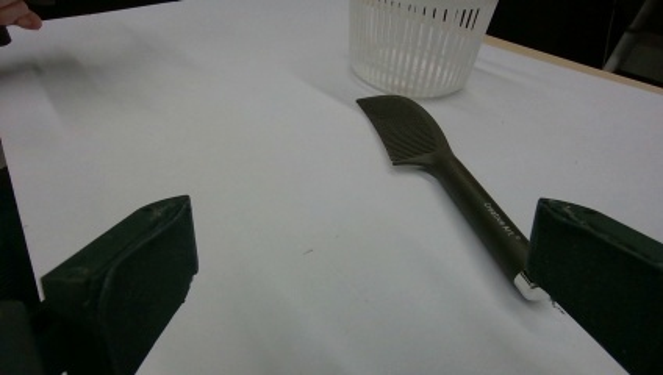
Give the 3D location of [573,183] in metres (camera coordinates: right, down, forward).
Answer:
(0.171, -0.002, 0.238)

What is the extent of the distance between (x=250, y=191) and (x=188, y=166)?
0.055 m

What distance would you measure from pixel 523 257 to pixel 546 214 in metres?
0.097

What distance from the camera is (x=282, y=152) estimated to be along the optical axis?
26.0 cm

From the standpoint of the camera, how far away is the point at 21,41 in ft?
1.327

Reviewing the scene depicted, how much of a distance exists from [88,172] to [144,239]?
0.222 m

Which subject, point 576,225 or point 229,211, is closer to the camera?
point 576,225

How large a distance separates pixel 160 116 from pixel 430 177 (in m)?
0.232

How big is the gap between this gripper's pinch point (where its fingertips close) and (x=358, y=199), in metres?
0.111

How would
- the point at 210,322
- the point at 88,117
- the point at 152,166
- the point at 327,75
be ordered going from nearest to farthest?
1. the point at 210,322
2. the point at 152,166
3. the point at 88,117
4. the point at 327,75

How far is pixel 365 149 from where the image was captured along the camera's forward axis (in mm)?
264

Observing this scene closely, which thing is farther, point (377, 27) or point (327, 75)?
point (327, 75)

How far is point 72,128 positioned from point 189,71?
0.130 m

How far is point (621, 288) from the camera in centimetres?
6.8

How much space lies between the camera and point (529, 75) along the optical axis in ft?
1.199

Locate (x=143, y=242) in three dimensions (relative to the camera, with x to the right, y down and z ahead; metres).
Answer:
(-0.035, 0.010, 0.063)

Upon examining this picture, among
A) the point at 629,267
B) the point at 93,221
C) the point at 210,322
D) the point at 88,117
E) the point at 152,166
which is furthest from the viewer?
the point at 88,117

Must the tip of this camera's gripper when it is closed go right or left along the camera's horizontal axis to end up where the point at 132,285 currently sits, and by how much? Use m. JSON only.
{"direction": "left", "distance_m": 0.044}

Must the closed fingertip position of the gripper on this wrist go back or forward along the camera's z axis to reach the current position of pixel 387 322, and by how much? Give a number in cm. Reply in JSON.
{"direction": "forward", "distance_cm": 5.0}

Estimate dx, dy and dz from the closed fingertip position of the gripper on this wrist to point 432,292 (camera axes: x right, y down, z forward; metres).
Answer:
(0.043, 0.048, 0.062)

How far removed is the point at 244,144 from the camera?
266mm

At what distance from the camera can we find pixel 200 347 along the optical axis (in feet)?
0.496

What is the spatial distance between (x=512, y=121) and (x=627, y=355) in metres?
0.266

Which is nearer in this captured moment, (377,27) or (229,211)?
(229,211)

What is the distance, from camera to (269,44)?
1.390ft

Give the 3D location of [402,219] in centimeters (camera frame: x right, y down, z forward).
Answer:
(4.4, 2.0, 21.1)

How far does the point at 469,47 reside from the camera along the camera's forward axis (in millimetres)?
295
